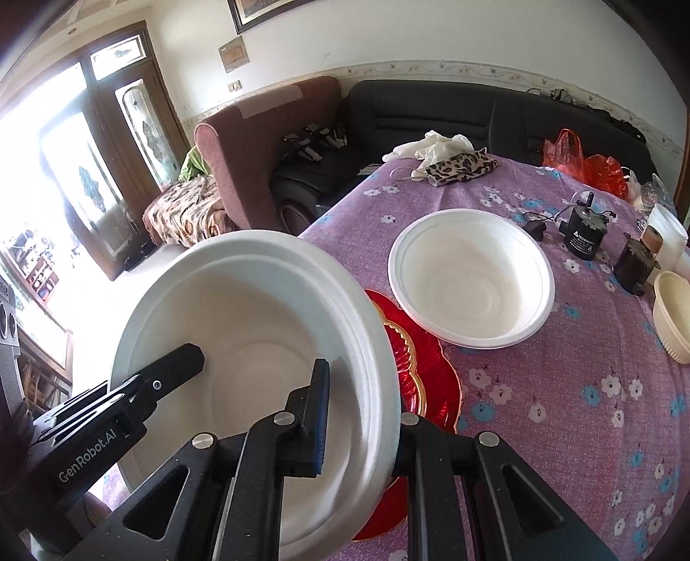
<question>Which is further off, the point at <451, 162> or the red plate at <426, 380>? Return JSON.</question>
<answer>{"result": "point at <451, 162>"}</answer>
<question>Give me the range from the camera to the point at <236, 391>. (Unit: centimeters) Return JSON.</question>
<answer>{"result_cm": 13.7}</answer>
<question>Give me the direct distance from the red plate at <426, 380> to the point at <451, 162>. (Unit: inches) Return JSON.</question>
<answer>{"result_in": 16.1}</answer>
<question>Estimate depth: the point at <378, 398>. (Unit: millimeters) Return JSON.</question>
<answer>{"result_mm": 73}</answer>
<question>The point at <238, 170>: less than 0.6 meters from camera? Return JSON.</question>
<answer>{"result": false}</answer>
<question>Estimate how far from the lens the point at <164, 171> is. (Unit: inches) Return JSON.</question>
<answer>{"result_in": 88.2}</answer>
